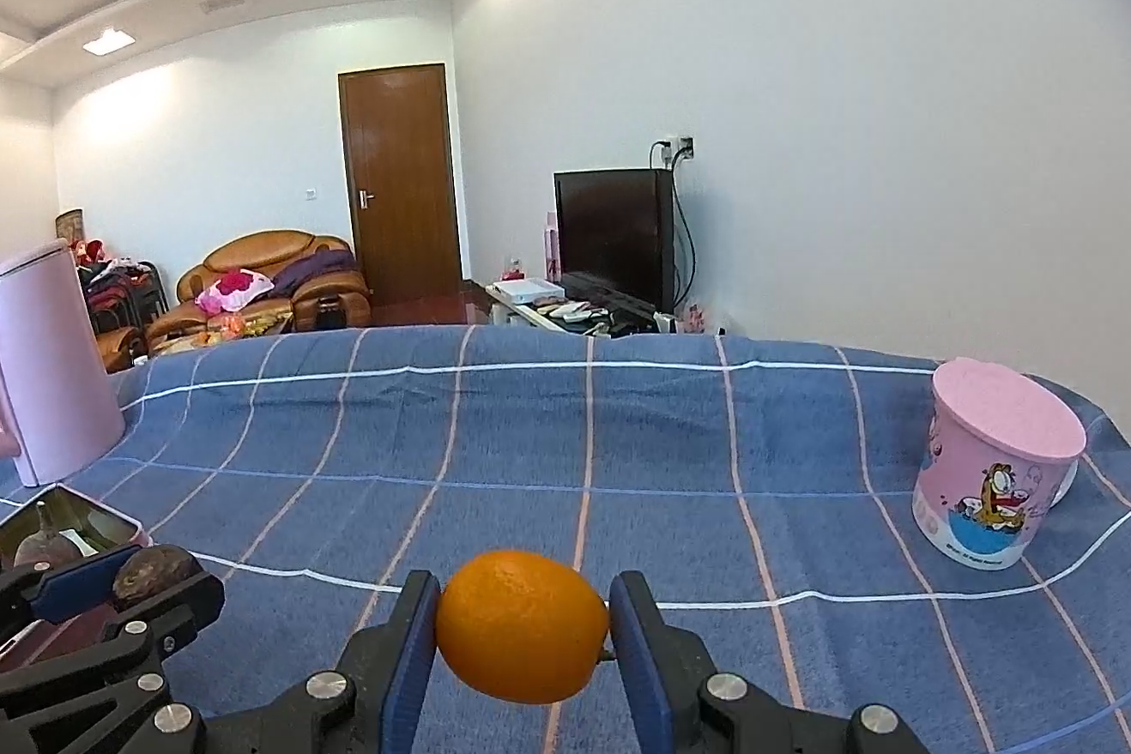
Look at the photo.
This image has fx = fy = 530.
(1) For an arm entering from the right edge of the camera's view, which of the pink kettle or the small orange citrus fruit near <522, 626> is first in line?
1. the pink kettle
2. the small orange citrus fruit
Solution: 2
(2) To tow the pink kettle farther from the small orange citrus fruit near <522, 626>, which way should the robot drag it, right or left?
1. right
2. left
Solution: 2
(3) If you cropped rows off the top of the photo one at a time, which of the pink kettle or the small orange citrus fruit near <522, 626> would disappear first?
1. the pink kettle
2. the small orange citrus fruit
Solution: 1
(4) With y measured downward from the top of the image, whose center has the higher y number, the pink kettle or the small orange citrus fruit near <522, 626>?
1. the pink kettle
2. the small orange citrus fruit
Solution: 2
